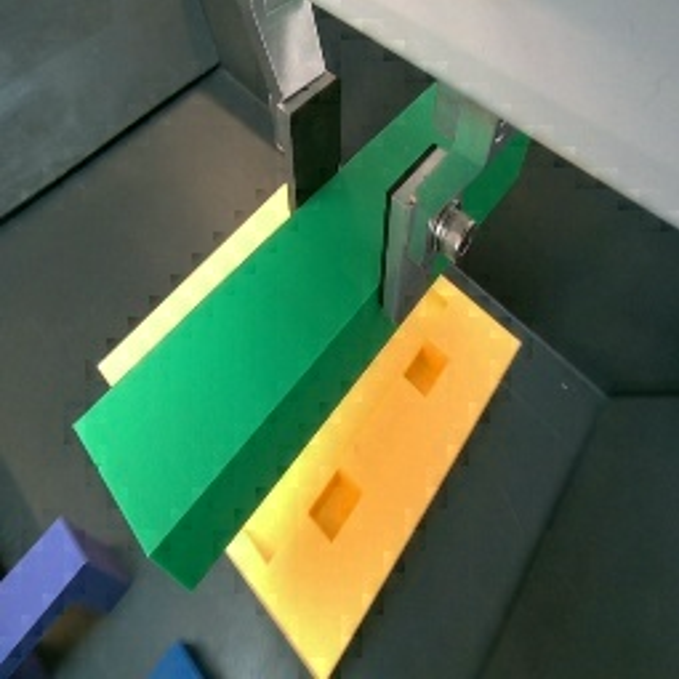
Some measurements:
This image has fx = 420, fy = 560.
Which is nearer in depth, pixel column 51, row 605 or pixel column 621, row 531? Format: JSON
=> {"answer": "pixel column 51, row 605"}
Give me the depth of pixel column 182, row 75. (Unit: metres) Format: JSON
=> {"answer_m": 0.519}
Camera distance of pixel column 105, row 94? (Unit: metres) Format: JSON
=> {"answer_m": 0.474}
